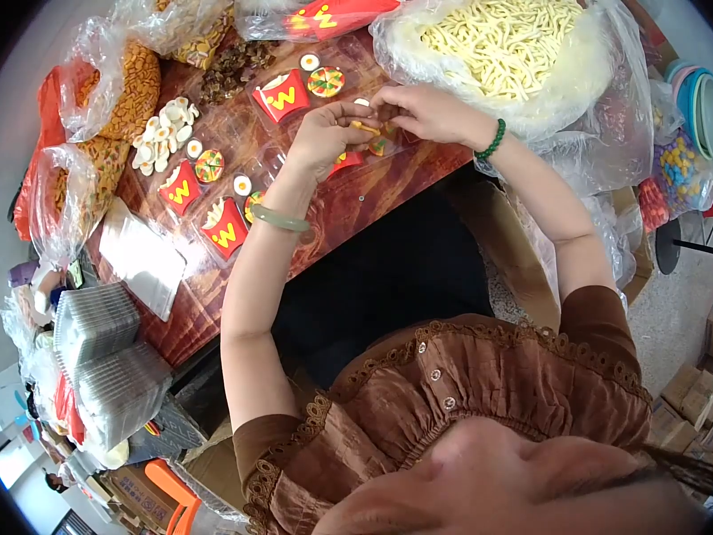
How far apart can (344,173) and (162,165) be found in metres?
0.36

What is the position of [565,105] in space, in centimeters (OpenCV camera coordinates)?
(30.3, -24.2, 25.8)

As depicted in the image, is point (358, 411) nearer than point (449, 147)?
Yes

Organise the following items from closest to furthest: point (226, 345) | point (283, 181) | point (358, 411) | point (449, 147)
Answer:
point (358, 411) < point (283, 181) < point (226, 345) < point (449, 147)

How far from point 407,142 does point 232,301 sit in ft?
1.03

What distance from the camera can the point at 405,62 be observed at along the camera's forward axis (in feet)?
0.98

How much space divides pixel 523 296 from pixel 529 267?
0.678 feet

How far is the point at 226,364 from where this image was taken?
292 millimetres

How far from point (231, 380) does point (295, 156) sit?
26.1cm

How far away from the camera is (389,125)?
33.5 cm

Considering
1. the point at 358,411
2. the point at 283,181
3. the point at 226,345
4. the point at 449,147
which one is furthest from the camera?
the point at 449,147

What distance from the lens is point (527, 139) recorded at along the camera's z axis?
299mm

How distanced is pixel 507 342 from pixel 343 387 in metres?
0.18

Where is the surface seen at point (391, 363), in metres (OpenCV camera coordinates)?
(0.036, 0.100, 0.271)

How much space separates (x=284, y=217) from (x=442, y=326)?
0.20m

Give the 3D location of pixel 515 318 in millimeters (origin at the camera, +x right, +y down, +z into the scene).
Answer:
(718, 227, 1071)

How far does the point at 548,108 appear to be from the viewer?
0.28m

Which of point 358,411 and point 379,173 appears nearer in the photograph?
point 358,411

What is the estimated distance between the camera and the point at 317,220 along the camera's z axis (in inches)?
15.91

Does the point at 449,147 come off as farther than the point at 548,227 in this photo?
Yes

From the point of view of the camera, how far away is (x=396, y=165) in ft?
1.25

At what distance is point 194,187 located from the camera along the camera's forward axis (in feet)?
1.28

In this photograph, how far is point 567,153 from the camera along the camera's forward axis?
12.99 inches
